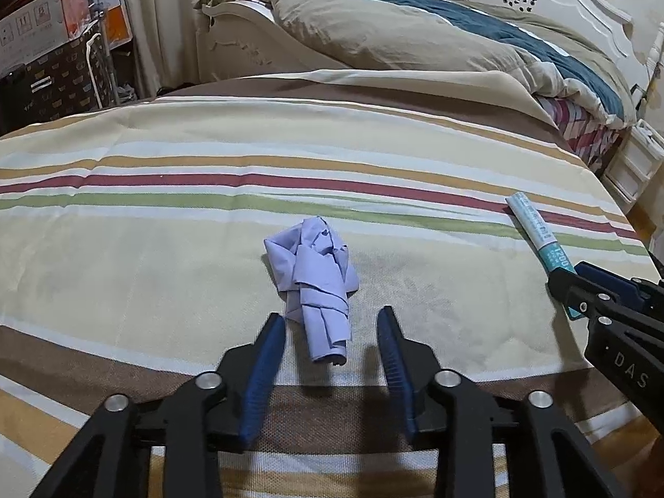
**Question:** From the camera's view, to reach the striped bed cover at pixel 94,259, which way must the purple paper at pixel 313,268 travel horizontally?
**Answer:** Left

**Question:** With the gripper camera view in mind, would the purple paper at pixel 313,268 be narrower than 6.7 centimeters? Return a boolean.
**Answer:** True

